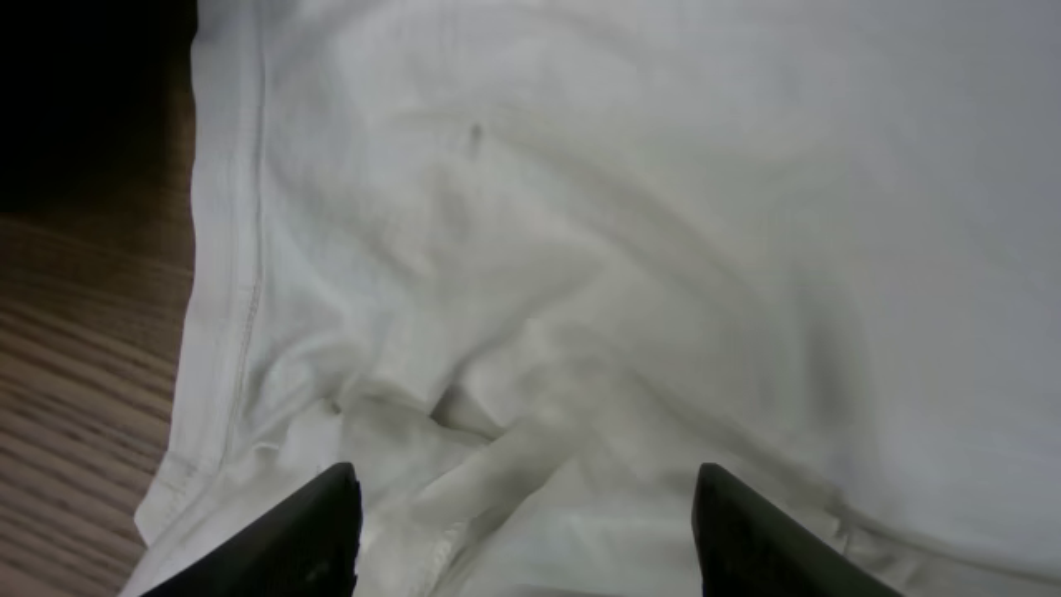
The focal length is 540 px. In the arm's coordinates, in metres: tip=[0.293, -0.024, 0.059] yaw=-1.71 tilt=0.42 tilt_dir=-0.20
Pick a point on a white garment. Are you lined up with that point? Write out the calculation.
White garment: at (642, 234)
Spot straight below the gripper: (522, 401)
Gap right in the picture: about 0.036 m
Gap up in the picture: about 0.052 m
Picture right, in the arm's axes = (cos(yaw), sin(yaw)) = (cos(-1.71), sin(-1.71)) = (-0.139, -0.990)
Picture up, in the arm's axes = (-sin(yaw), cos(yaw)) = (0.990, -0.139)
Move = gap right * picture right + gap up * picture up = 0.036 * (-0.139, -0.990) + 0.052 * (0.990, -0.139) = (0.046, -0.043) m
Goal = tip + move = (0.293, -0.024) + (0.046, -0.043) = (0.339, -0.067) m
Length of the move = sqrt(0.046^2 + (-0.043)^2) = 0.063 m
Lined up (within 0.02 m)? 0.063 >= 0.02, so no
